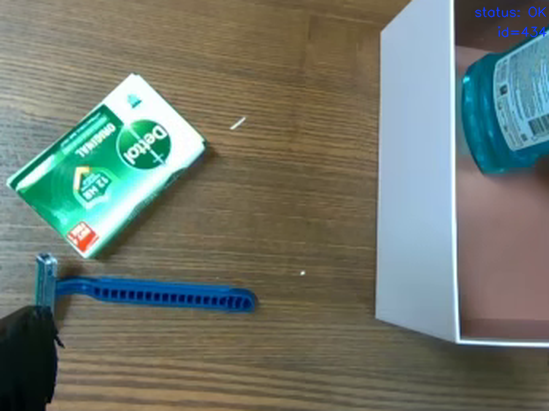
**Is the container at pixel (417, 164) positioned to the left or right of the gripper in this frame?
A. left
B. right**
B. right

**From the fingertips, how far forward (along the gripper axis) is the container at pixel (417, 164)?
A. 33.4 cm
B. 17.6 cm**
B. 17.6 cm

